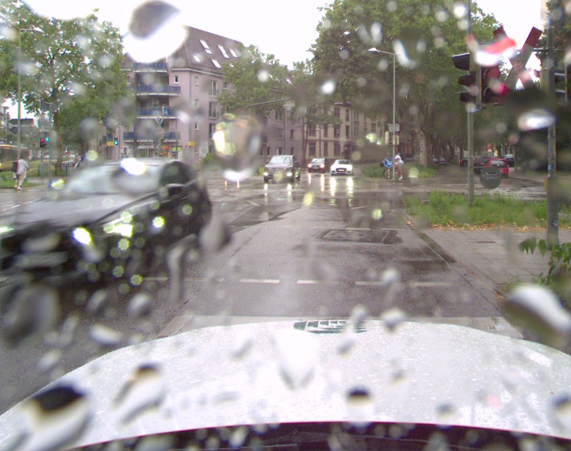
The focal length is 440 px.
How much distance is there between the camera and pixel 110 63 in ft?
123

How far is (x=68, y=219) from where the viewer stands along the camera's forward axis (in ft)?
19.0

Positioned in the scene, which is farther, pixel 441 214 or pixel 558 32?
pixel 441 214

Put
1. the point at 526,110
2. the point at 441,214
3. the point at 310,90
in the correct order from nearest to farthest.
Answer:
the point at 526,110, the point at 441,214, the point at 310,90

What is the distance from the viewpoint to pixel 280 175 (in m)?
26.6

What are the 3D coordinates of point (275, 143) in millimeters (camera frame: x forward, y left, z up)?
(66490, 1393, 12364)

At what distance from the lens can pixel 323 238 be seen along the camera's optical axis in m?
8.08

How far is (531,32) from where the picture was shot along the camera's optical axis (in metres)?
6.34

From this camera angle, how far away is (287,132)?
68.6 meters

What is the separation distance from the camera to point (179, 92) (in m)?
52.9

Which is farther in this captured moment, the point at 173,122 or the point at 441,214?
the point at 173,122

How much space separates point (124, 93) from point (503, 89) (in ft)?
122

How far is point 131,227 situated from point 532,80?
628 cm

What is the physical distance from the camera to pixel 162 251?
6278mm

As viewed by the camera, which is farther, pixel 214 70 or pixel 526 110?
pixel 214 70

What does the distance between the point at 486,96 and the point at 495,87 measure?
0.79ft

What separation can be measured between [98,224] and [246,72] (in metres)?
50.5

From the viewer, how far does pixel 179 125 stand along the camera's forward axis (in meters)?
53.5

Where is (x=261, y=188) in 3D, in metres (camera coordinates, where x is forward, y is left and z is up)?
(30.52, 1.55, 2.55)

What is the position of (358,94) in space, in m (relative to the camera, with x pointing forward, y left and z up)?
(47.22, -8.15, 14.29)

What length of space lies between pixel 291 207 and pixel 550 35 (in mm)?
7679

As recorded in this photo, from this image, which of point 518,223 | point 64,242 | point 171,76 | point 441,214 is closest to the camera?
point 64,242

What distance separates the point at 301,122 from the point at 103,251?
67.6 meters
